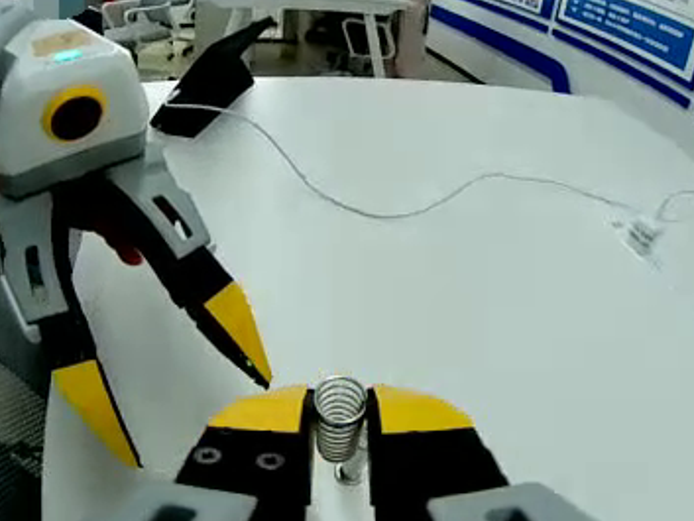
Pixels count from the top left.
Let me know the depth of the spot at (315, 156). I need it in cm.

47.7

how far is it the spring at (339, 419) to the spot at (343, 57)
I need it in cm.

266.4

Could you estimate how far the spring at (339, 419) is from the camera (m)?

0.120

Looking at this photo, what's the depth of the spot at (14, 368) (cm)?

21.2

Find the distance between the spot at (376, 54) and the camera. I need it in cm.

203.2

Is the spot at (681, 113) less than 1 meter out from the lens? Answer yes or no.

no

